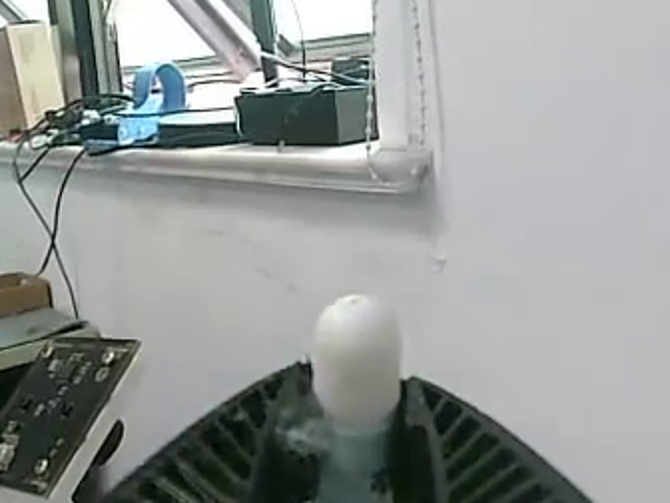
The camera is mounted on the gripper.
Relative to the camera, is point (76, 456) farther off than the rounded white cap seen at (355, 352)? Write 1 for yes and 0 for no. 1
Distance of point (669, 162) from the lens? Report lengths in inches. The camera is separated from point (669, 162) by 21.1 in.
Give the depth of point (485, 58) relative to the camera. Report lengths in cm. Along the camera's viewing axis, point (485, 58) is 64.5 cm out.
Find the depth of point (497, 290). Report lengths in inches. In this image, the depth of point (497, 290) is roughly 26.5 in.
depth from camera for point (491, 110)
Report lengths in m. The distance between the lens and point (491, 110) is 0.648 m.
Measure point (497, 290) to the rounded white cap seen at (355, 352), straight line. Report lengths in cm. As the crow flies, point (497, 290) to the rounded white cap seen at (355, 352) is 56.8 cm.
